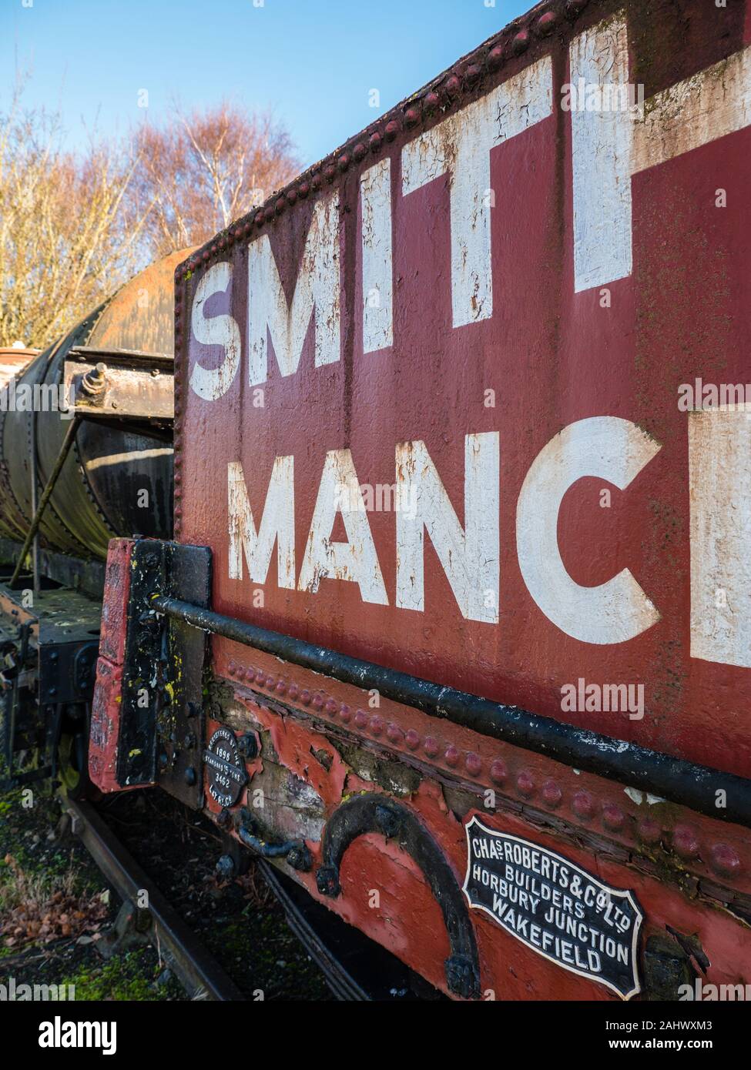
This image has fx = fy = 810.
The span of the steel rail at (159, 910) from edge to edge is 0.06 metres.
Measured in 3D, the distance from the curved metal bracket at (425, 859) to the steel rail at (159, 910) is 1.37 metres.
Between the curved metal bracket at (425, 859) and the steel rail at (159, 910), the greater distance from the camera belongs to the steel rail.
